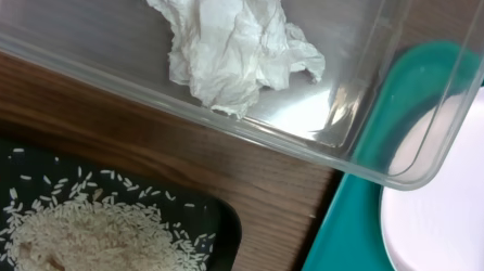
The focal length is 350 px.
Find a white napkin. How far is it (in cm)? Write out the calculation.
Position in the image: (240, 49)
Endpoints: (169, 63), (281, 10)
Size in pixels = √((281 − 169)² + (63 − 10)²) = 124 px
Real size ≈ 7.6 cm
Distance = focal length × real size ÷ size in pixels = 350 × 7.6 ÷ 124 = 21.5 cm
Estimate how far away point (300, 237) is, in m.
0.28
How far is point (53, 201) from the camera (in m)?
0.24
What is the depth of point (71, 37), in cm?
22.7
